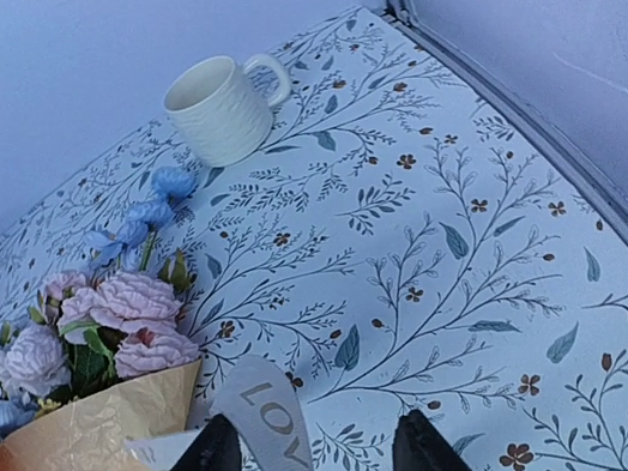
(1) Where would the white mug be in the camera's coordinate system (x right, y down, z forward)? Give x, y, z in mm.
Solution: (-95, -112, 372)
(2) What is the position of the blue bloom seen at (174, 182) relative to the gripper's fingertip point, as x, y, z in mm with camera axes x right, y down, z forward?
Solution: (-141, -92, 309)
